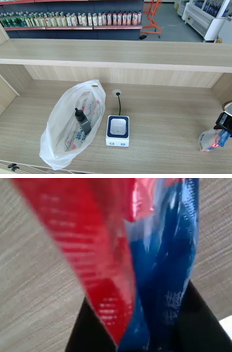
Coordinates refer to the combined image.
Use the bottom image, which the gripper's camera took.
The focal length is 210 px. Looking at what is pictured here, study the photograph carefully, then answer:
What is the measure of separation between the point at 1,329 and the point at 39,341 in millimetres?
52

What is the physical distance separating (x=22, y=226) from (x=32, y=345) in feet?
0.545

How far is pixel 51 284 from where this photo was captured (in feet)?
0.812

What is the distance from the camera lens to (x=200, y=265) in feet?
0.708

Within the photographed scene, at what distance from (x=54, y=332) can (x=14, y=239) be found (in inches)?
5.02

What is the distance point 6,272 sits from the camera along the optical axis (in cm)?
24.7

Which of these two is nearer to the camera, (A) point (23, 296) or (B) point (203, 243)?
(B) point (203, 243)

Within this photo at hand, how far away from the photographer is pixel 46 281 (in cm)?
24.7

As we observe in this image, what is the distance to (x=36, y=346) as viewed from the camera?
29.3 centimetres

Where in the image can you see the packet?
(102, 241)

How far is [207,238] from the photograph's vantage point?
0.670 feet

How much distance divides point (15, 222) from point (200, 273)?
198 mm

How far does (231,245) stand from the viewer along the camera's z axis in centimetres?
20.4

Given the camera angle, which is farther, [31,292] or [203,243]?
[31,292]

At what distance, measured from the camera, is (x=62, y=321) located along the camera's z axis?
269 millimetres

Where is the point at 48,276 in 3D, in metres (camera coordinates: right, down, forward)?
(-0.077, 0.012, 0.243)

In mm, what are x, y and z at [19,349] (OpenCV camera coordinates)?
(-134, 116, 298)
